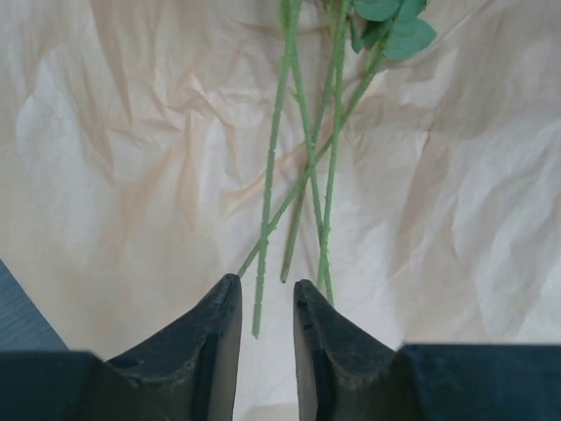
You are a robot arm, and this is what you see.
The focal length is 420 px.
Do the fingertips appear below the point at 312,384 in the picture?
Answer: no
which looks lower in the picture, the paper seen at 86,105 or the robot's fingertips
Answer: the robot's fingertips
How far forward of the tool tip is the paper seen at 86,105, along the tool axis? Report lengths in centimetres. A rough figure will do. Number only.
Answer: 22
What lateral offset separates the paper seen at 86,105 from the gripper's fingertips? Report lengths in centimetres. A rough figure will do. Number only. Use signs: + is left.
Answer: +15
